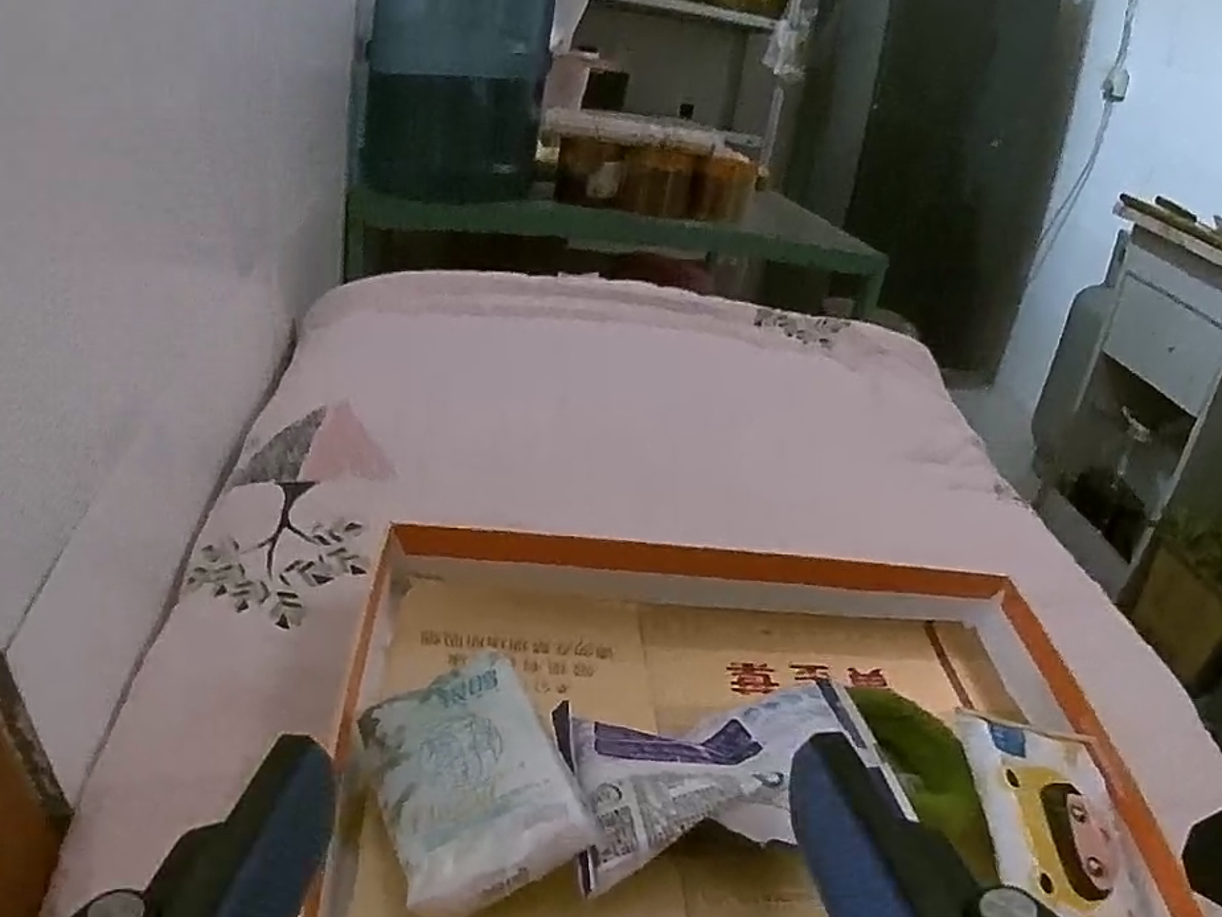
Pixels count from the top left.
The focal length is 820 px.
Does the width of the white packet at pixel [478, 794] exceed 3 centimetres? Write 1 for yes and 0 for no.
1
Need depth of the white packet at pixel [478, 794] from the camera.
I'd estimate 22.1 centimetres.
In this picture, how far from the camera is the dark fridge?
It's 184.0 centimetres away.
